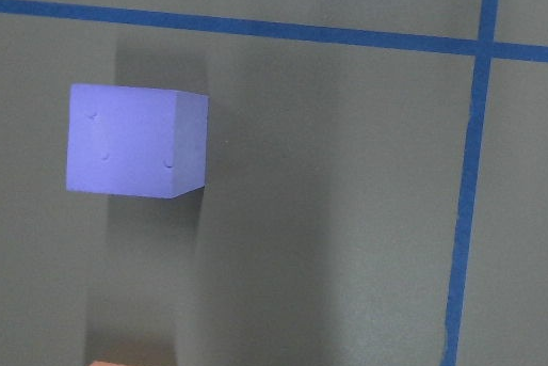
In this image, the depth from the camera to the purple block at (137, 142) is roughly 26.8 centimetres.
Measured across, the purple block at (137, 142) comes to 8.2 centimetres.
